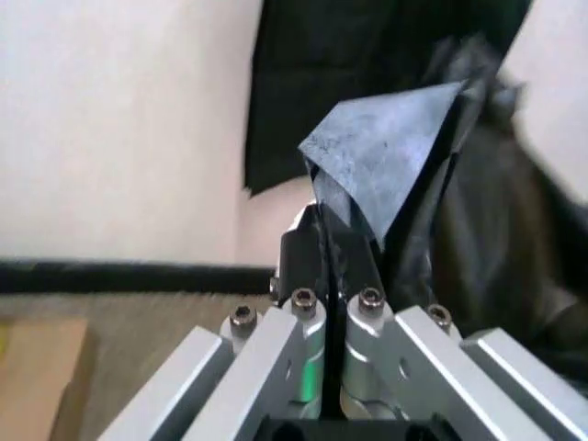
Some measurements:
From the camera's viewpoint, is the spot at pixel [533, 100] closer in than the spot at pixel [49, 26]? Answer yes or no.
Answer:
No
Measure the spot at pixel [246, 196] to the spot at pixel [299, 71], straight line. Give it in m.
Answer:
Around 0.180 m
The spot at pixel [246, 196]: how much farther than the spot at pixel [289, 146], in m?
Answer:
Around 0.092 m
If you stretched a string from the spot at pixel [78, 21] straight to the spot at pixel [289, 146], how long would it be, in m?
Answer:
Around 0.236 m
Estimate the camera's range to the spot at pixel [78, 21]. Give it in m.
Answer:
Around 0.294 m
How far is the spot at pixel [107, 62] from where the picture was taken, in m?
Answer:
Around 0.317 m
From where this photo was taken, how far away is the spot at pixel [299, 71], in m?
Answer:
Around 0.311 m
